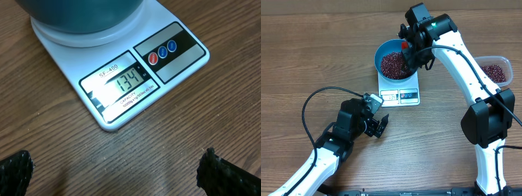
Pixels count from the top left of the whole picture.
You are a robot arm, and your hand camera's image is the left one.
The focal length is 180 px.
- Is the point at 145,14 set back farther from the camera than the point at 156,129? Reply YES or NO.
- YES
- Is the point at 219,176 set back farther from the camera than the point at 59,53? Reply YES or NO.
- NO
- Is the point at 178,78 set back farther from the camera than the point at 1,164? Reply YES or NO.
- YES
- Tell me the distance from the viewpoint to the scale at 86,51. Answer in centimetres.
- 19.5 cm
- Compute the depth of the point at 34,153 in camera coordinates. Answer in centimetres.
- 17.1 cm
